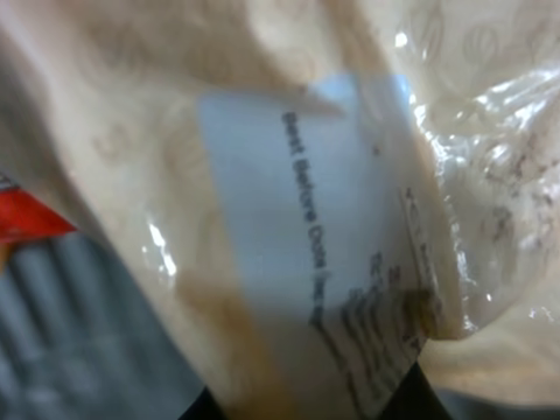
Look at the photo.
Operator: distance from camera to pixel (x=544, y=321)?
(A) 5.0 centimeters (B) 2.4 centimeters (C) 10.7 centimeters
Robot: (C) 10.7 centimeters
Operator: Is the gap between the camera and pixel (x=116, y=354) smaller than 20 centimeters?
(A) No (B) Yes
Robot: (B) Yes
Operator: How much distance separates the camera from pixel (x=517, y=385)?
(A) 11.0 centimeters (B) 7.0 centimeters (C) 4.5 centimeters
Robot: (A) 11.0 centimeters
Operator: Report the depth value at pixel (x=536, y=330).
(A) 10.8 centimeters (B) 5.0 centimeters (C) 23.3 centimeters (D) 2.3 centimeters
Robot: (A) 10.8 centimeters
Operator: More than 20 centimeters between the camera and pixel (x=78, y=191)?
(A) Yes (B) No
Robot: (B) No
